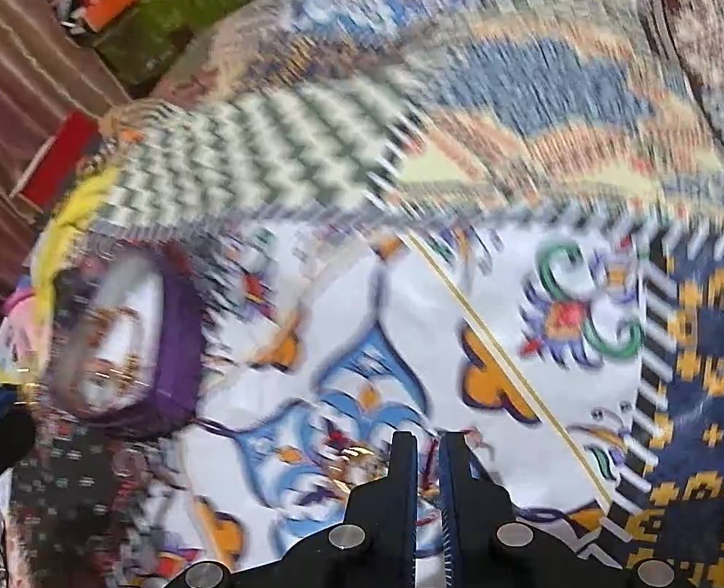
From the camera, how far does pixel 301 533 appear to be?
6.10 inches

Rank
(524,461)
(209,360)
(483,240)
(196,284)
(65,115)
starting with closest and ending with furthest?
1. (524,461)
2. (483,240)
3. (209,360)
4. (196,284)
5. (65,115)

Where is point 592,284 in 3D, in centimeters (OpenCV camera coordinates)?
(7.8, -0.4, 14.1)

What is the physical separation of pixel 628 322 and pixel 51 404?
33.0cm

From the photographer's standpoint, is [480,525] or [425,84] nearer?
[480,525]

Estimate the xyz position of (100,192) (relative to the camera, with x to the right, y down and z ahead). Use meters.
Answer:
(-0.307, -0.123, 0.458)

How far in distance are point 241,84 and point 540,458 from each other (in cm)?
45.2

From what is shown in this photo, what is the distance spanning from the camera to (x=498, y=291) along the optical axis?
15.3 centimetres

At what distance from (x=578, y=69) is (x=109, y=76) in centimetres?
180.4

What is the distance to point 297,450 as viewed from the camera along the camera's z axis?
0.584 ft

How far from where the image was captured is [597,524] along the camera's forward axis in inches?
4.60

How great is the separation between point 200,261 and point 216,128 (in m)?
0.12

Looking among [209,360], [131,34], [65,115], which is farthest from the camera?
[65,115]

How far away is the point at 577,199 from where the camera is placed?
15.3 centimetres

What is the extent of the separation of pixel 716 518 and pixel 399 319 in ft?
0.42

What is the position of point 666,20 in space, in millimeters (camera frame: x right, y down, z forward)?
(284, -282, 312)

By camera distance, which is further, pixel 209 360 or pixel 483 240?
pixel 209 360

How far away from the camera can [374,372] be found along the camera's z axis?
6.64 inches

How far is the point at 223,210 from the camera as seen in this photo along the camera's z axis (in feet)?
0.78

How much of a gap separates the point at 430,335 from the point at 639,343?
0.07 m

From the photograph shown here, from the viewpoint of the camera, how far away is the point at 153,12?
115.0cm

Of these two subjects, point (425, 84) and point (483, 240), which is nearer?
point (483, 240)

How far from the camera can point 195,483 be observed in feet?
0.59
